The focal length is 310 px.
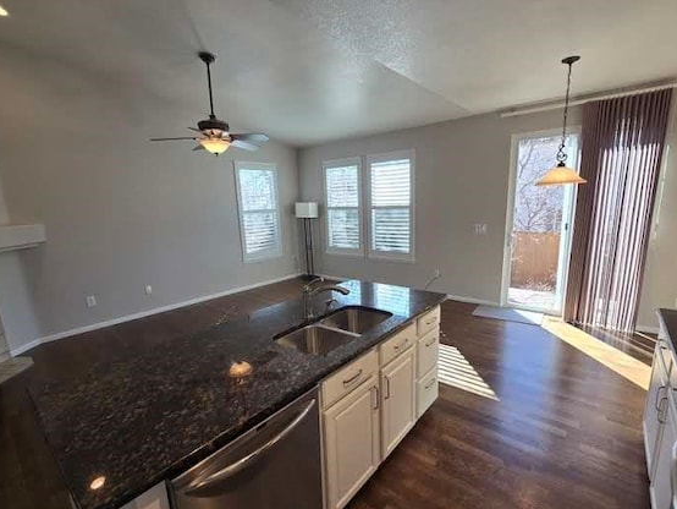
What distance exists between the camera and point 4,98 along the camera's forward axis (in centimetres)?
345

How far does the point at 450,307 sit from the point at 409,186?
6.66 ft

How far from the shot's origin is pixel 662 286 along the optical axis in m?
3.30

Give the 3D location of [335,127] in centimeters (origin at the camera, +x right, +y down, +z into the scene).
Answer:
(-4, -204, 517)

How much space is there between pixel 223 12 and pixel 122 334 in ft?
12.1

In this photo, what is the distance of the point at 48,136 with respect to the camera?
3.72m

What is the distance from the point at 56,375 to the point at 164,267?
194cm

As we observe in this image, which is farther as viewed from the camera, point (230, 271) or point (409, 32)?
point (230, 271)

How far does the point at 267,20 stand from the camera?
8.39 feet

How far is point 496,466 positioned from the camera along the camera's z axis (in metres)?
1.78

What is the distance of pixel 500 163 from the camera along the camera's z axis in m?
4.23

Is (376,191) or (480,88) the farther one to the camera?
(376,191)

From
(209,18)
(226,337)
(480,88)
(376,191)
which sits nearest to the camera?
(226,337)

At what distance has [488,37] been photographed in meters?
2.29

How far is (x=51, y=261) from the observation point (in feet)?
12.6

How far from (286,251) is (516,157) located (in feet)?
14.4

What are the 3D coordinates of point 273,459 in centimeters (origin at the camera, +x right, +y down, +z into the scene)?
(-23, 72, 108)

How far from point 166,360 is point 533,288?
4.50 m

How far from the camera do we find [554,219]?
3971mm

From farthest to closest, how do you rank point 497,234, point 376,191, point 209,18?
point 376,191 > point 497,234 > point 209,18

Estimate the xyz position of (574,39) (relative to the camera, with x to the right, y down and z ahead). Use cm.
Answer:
(173, -157, 231)

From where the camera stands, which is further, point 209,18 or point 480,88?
point 480,88

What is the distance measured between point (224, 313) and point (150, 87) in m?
3.15
